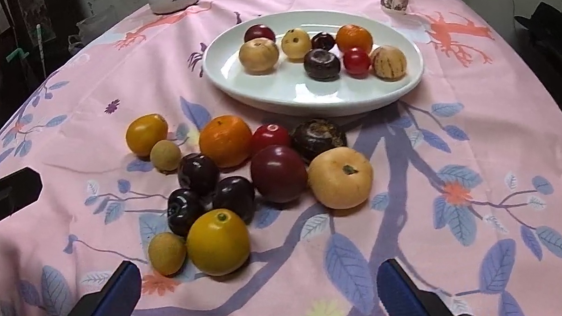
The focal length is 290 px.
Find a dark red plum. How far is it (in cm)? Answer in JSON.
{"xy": [279, 172], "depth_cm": 18.8}
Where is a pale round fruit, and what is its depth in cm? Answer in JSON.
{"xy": [340, 177], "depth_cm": 18.2}
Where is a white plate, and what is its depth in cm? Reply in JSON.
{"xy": [293, 90], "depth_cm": 28.7}
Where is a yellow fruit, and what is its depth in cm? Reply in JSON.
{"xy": [218, 242], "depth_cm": 15.8}
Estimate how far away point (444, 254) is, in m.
0.159
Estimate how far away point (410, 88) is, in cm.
22.9
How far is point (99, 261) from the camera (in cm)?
17.8
